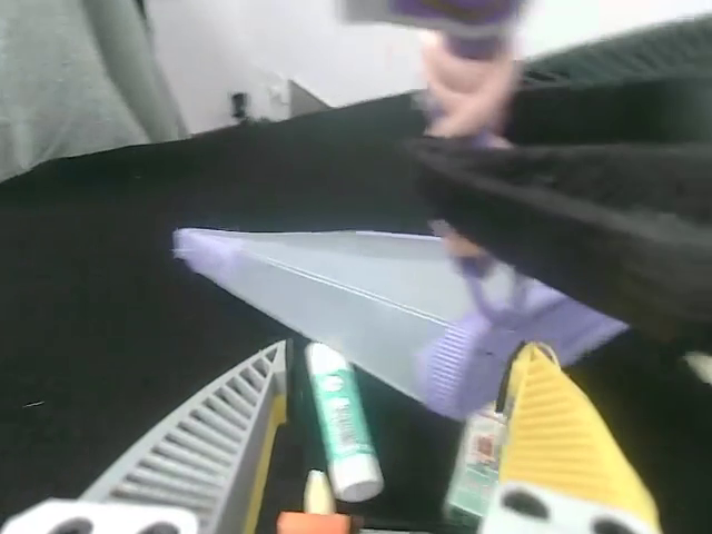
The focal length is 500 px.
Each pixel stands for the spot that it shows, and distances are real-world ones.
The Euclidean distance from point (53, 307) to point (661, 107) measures 37 cm.
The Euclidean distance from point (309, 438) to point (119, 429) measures 11 cm.
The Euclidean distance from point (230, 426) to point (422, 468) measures 19 cm.
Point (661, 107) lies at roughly 11 cm from the camera.
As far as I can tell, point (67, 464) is 26 cm from the camera.
